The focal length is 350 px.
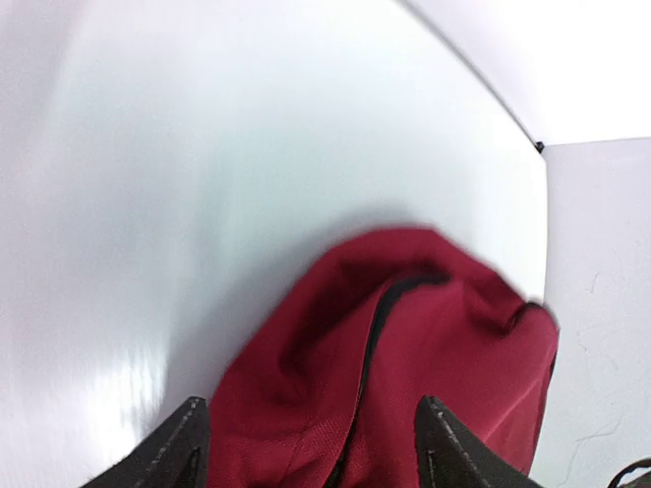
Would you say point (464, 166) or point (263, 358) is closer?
point (263, 358)

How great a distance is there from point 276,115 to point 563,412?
793 millimetres

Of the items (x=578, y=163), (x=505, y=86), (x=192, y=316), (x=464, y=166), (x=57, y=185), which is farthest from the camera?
(x=578, y=163)

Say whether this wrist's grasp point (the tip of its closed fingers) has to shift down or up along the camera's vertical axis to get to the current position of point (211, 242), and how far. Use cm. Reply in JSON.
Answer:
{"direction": "up", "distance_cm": 4.9}

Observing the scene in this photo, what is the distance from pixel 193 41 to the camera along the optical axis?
0.506ft

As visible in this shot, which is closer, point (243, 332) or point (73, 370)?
point (73, 370)

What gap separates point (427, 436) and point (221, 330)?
0.117 metres

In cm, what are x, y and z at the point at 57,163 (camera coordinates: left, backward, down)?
(10.9, -11.6, -3.1)

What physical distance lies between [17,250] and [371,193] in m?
0.214

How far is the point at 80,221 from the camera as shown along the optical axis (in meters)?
0.123

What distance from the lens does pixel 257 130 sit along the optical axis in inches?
7.14

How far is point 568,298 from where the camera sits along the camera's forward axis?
0.592 m

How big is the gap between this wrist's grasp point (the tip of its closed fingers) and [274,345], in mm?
83

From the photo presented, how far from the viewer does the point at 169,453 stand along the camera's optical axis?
0.202ft

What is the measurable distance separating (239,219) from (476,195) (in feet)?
0.966

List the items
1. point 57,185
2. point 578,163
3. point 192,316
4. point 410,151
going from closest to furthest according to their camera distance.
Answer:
point 57,185
point 192,316
point 410,151
point 578,163

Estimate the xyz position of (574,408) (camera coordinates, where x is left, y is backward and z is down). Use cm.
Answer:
(-54.4, -53.0, 36.1)

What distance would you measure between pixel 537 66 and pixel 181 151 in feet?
1.616

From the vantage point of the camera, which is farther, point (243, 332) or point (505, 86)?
point (505, 86)

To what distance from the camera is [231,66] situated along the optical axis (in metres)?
0.169

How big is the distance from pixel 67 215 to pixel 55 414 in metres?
0.089

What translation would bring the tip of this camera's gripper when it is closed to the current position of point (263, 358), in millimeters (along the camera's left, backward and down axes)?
(27, -75, 10)

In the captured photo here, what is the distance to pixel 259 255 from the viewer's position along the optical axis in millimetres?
183

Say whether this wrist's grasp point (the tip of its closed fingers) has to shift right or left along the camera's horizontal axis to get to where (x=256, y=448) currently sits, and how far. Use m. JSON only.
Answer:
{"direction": "left", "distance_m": 0.028}

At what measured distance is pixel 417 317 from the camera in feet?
0.595

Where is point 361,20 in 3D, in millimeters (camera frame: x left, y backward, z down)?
(-36, -241, -175)

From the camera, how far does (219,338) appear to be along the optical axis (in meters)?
0.166
